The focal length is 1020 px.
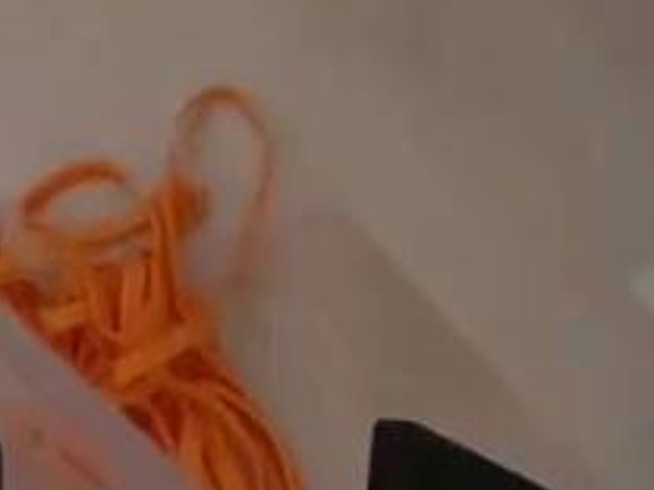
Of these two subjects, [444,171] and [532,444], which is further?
[444,171]

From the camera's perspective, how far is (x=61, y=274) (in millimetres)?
299

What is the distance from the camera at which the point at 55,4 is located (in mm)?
336

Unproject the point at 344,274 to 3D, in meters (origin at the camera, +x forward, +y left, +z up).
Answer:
(0.308, -0.004, -0.009)

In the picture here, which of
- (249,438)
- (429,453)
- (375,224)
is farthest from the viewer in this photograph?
(375,224)

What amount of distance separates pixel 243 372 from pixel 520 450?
0.258 feet

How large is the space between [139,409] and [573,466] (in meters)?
0.118

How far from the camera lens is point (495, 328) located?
30.3cm

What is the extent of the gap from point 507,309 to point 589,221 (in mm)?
35

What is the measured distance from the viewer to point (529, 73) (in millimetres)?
327

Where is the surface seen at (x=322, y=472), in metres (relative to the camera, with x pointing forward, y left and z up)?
(0.290, 0.002, -0.064)

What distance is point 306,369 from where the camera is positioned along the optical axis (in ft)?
0.982

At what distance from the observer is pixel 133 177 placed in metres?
0.317

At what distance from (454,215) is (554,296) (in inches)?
1.42

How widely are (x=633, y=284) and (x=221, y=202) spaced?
4.66 inches

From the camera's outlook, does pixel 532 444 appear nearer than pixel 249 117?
Yes

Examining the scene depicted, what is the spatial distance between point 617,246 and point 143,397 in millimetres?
140

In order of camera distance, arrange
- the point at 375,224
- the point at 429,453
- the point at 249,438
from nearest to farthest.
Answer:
1. the point at 429,453
2. the point at 249,438
3. the point at 375,224

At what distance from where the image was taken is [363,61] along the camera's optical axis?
1.078 ft

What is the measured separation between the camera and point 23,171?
0.318 metres

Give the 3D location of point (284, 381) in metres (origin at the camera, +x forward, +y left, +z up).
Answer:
(0.298, 0.013, -0.040)

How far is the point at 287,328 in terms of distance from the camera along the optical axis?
30.3 cm

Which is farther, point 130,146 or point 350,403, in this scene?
point 130,146
